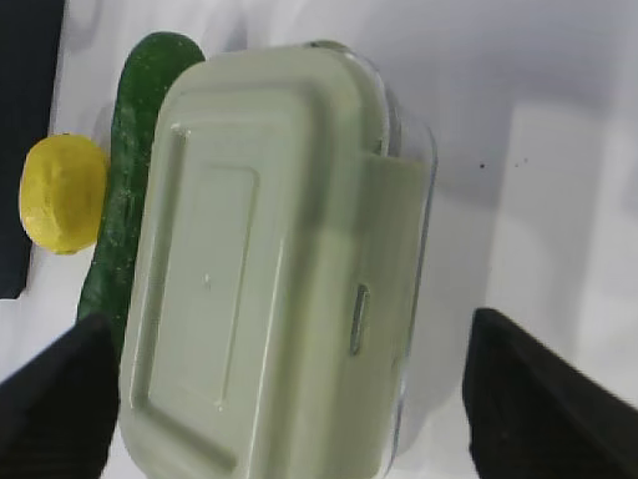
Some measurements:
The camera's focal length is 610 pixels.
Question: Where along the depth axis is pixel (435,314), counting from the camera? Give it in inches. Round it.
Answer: About 8 inches from the camera.

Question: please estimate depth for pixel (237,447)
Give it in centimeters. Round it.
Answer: About 16 centimeters.

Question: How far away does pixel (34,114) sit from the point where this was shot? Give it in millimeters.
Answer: I'd estimate 411 millimeters.

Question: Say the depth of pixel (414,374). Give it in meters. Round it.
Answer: 0.20 meters from the camera.

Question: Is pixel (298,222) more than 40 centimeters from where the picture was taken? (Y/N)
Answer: N

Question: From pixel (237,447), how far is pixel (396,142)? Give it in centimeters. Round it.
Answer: My estimate is 9 centimeters.

